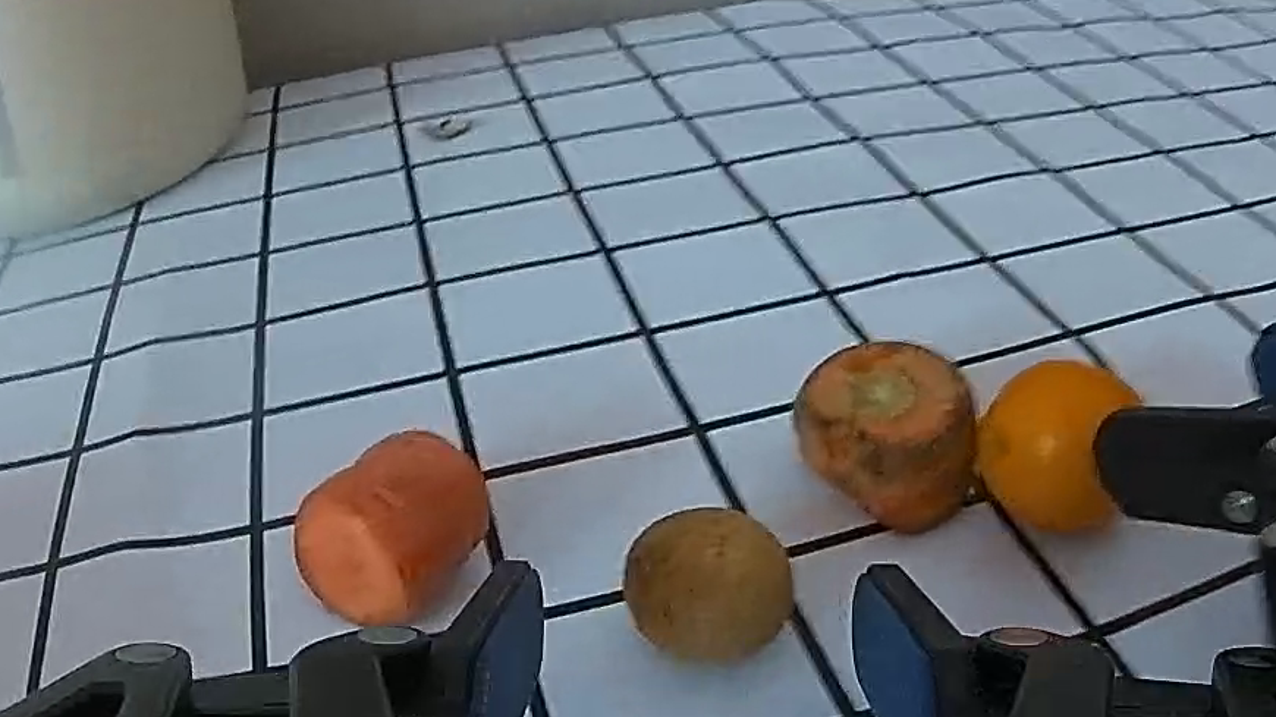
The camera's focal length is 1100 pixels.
Question: How wide is the tan-brown round fruit near [710, 585], for grasping purposes? Answer in inches. Return JSON.
Answer: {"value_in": 1.1}

Question: please estimate depth for the brown-orange carrot chunk near [385, 527]
Answer in inches. Return JSON.
Answer: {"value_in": 6.9}

Question: Length of the straight line joining the tan-brown round fruit near [710, 585] and the brown-orange carrot chunk near [385, 527]? Answer in inches. Return JSON.
Answer: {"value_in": 2.1}

